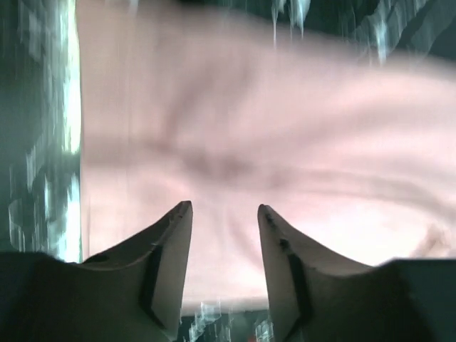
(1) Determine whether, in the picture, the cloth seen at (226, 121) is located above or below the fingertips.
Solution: Above.
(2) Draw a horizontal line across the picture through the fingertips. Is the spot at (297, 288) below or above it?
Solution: Below.
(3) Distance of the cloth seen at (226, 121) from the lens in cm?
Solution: 17.7 centimetres.
